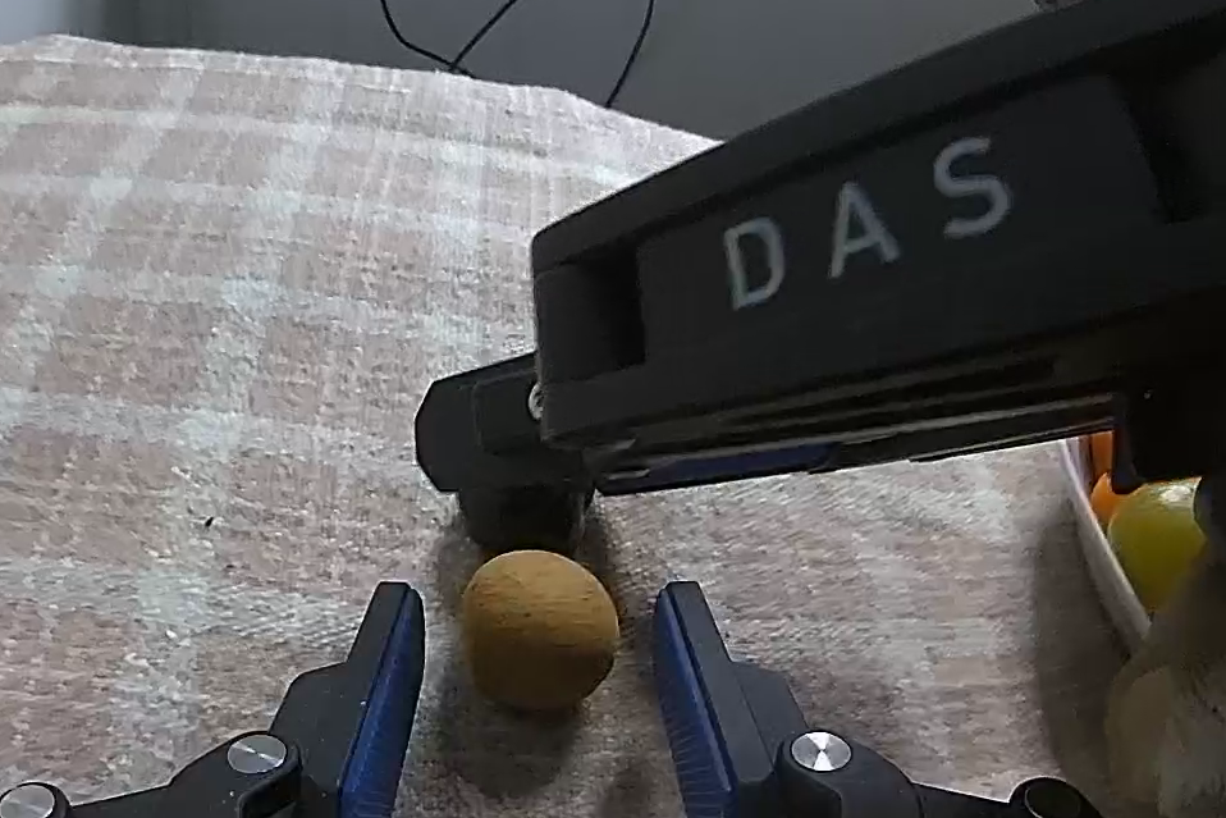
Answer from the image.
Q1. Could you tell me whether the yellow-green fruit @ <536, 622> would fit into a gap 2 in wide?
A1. Yes

